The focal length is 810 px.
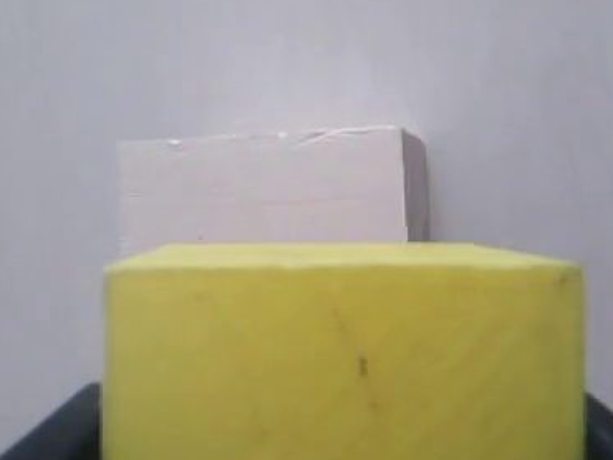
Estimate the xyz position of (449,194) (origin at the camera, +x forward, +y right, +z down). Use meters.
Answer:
(0.287, 0.051, -0.013)

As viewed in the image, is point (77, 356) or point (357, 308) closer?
point (357, 308)

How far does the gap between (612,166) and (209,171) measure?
0.140 metres

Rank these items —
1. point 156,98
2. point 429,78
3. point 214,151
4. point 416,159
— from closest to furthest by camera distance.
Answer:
point 214,151
point 416,159
point 429,78
point 156,98

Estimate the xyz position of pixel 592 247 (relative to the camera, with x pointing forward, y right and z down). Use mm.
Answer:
(277, 98, 6)

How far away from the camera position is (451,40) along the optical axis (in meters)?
0.284

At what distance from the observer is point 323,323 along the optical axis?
8.5 cm

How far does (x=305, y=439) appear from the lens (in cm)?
8.4

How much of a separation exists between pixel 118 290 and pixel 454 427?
0.039 meters

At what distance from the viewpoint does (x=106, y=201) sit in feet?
1.035

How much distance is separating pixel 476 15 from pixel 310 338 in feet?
0.732

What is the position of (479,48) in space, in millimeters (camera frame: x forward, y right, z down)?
(282, 60, -63)

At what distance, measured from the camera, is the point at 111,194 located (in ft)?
1.034

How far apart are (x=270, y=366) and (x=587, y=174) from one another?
0.219 meters

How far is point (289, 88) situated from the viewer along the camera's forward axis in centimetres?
29.8

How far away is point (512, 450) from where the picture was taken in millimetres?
87

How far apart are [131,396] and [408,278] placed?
3.2 centimetres

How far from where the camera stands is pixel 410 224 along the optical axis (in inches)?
8.71

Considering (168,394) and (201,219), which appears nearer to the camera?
(168,394)

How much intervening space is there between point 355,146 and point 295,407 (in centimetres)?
13.7

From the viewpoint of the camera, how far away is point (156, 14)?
30.8 cm

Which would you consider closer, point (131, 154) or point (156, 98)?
point (131, 154)

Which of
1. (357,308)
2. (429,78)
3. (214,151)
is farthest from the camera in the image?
(429,78)
